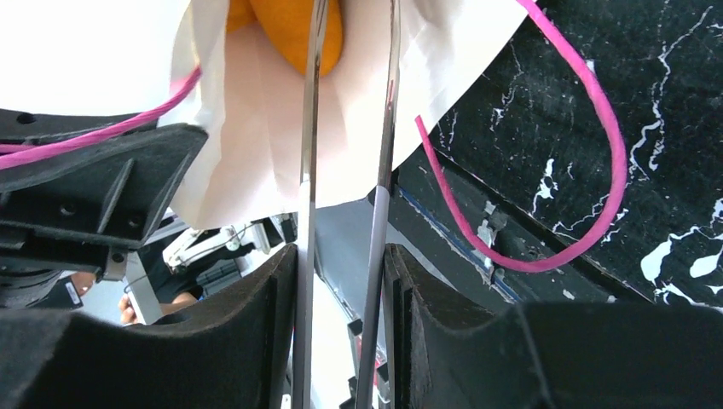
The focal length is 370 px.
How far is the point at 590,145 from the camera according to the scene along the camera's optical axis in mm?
180

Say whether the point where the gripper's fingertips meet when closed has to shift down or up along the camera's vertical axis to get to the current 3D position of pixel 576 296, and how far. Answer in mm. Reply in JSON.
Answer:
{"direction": "down", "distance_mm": 38}

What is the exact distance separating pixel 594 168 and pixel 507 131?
0.055 meters

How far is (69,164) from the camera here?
16.0cm

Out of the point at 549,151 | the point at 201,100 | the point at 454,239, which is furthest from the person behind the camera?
the point at 454,239

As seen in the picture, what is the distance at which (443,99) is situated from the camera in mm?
193

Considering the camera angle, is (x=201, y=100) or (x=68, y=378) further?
(x=201, y=100)

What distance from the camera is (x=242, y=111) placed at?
0.252 meters

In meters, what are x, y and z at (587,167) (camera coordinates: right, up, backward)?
(0.115, 0.021, -0.187)

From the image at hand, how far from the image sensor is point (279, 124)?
0.253 metres

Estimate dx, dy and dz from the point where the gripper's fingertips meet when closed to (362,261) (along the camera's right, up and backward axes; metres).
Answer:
(0.010, -0.066, -0.434)

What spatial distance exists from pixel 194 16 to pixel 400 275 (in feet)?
0.349

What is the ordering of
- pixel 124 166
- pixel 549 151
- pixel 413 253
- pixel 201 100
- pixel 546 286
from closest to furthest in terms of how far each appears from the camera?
pixel 201 100, pixel 124 166, pixel 549 151, pixel 546 286, pixel 413 253

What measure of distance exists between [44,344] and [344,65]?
0.254 m

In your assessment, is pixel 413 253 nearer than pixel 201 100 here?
No

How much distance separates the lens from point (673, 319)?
0.034m

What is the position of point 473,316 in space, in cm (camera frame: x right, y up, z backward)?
(2.2, -2.1, -7.2)

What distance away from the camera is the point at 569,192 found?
0.663ft

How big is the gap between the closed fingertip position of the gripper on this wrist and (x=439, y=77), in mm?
107

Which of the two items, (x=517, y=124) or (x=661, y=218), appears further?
(x=517, y=124)

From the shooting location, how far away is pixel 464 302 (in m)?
0.085

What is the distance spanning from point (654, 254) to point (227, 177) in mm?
233

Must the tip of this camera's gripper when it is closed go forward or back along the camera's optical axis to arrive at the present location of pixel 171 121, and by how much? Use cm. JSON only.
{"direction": "forward", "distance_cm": 2.0}

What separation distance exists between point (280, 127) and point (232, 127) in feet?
0.104

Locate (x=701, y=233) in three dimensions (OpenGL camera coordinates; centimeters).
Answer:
(14.2, -1.1, -15.3)

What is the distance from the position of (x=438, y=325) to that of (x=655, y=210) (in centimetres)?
15.8

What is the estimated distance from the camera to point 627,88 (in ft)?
0.512
